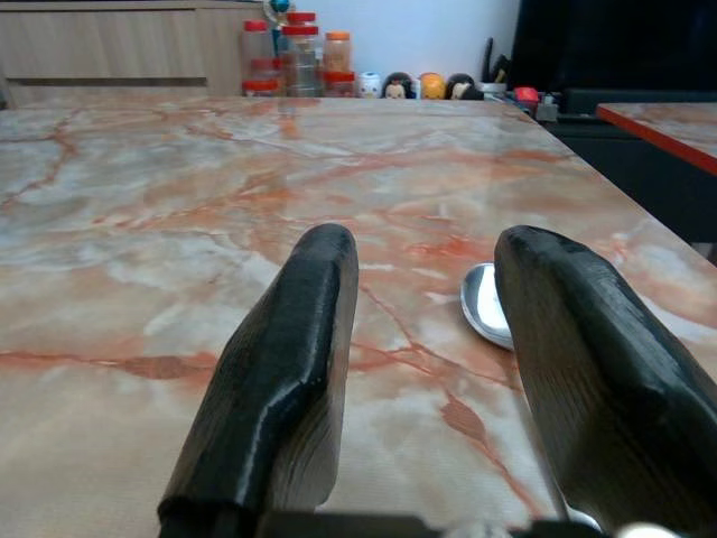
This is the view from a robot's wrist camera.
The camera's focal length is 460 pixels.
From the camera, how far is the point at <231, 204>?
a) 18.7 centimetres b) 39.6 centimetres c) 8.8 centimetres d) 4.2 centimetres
b
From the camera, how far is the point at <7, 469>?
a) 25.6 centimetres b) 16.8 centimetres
b
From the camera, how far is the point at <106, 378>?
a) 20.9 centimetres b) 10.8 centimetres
a
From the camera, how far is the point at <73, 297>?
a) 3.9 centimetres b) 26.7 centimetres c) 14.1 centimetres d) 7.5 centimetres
b
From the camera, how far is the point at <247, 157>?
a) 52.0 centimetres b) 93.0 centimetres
a
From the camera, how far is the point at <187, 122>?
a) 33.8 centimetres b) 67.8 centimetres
b
